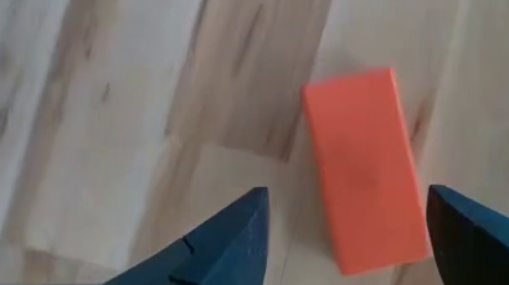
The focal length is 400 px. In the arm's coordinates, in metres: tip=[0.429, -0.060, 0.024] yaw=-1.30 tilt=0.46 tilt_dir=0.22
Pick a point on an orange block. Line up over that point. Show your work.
Orange block: pixel (360, 134)
Where the gripper would land: (346, 198)
Gap right in the picture: about 0.004 m
Gap up in the picture: about 0.020 m
Picture right, in the arm's axes = (cos(yaw), sin(yaw)) = (cos(-1.30), sin(-1.30)) = (0.267, -0.964)
Picture up, in the arm's axes = (-sin(yaw), cos(yaw)) = (0.964, 0.267)
Move = gap right * picture right + gap up * picture up = 0.004 * (0.267, -0.964) + 0.020 * (0.964, 0.267) = (0.020, 0.001) m
New position = tip + move = (0.429, -0.060) + (0.020, 0.001) = (0.449, -0.059) m
Distance to move = sqrt(0.020^2 + 0.001^2) = 0.02002 m
Lined up to begin with (within 0.02 m)? 0.02002 >= 0.02, so no
